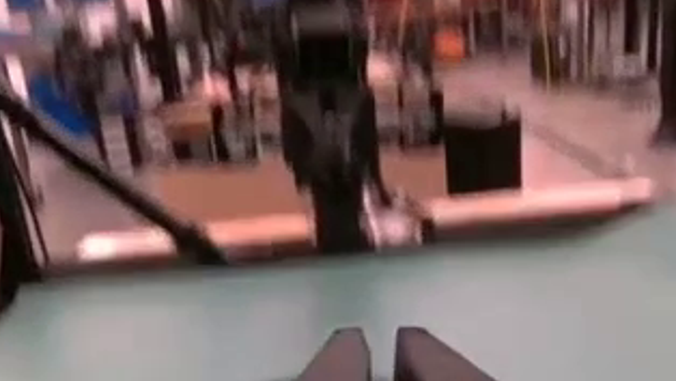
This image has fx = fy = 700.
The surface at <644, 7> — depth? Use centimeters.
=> 474.0 centimeters, roughly.
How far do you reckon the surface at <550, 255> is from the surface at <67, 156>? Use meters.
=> They're about 0.508 meters apart.
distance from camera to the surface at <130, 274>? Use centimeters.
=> It's about 76.9 centimeters away.
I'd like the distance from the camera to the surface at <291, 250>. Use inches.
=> 30.0 inches.
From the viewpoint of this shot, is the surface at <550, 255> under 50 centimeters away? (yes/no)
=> no
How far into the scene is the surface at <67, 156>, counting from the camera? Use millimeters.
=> The depth is 731 millimeters.
